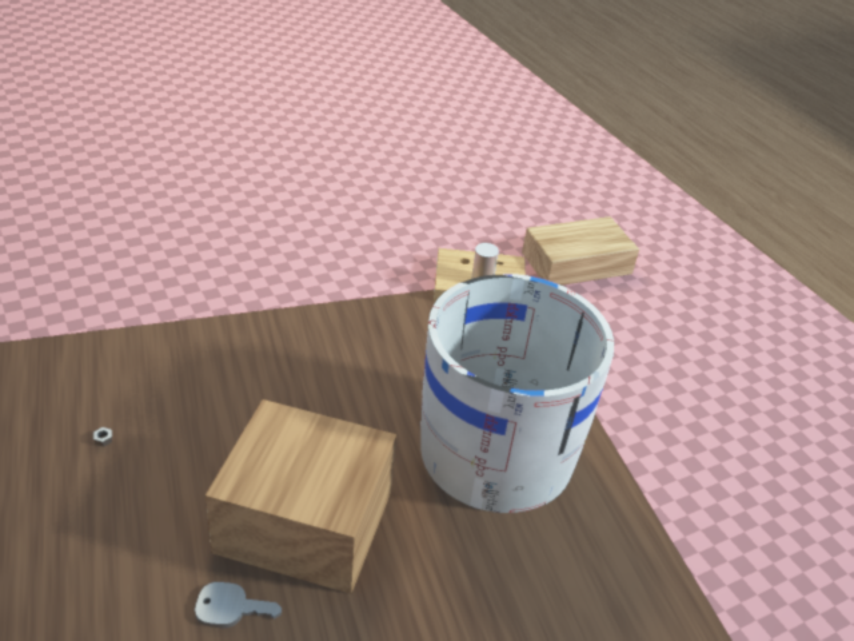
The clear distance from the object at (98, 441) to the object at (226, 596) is 119 mm.
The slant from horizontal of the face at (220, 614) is 0°.
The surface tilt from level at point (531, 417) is 89°.
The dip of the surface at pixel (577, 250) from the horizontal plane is 1°.
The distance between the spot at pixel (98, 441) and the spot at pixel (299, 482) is 144 mm.
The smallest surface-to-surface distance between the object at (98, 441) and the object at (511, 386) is 182 mm.
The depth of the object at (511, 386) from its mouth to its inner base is 94 mm.
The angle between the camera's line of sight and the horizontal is 40°.
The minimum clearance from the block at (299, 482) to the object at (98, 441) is 88 mm.
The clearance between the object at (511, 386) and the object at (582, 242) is 126 mm.
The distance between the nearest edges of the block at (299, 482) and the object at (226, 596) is 16 mm.
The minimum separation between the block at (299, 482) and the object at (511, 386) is 23 mm.
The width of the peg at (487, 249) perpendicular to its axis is 17 mm.
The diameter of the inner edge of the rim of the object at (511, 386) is 93 mm.
